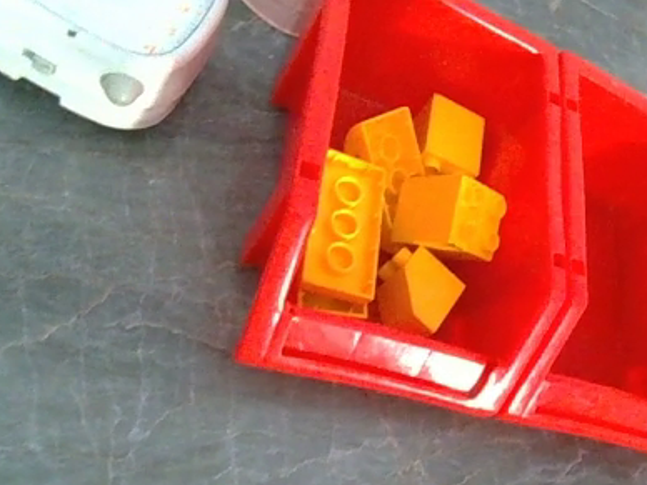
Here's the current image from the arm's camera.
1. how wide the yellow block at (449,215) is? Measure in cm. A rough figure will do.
about 5 cm
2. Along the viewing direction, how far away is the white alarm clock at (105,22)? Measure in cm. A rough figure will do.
about 25 cm
